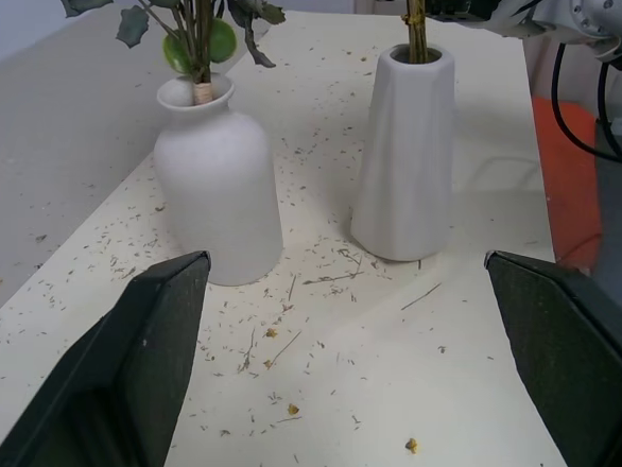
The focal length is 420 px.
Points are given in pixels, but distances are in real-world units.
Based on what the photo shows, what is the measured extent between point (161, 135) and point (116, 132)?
0.264 meters

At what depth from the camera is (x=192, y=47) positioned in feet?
0.751

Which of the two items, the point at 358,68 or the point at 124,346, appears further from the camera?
the point at 358,68

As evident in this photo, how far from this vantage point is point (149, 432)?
0.220ft

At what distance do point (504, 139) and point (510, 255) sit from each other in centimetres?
37.4

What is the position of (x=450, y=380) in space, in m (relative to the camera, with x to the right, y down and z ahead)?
(0.082, 0.087, 0.245)

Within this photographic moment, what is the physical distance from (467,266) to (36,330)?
1.002ft

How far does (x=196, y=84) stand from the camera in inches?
9.49

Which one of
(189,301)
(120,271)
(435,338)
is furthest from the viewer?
(120,271)

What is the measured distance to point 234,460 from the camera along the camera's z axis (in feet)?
0.715

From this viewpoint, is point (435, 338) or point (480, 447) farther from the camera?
point (435, 338)

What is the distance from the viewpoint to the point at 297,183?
1.263ft

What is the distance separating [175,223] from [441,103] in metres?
0.177

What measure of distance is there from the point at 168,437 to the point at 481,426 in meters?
0.204

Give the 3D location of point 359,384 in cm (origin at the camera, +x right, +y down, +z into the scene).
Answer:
(2.8, 8.9, 24.6)

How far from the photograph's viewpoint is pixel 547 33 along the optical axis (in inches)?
11.67

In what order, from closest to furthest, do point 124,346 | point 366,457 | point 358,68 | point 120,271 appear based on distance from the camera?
point 124,346 < point 366,457 < point 120,271 < point 358,68

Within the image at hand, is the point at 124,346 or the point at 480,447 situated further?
the point at 480,447

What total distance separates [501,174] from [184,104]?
28.5 cm

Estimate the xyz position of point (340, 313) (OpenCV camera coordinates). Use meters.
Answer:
(0.019, 0.054, 0.281)

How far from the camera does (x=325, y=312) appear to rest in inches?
11.12

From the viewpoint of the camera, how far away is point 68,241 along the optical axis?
342 mm

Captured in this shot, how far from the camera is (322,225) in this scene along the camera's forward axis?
1.126 feet
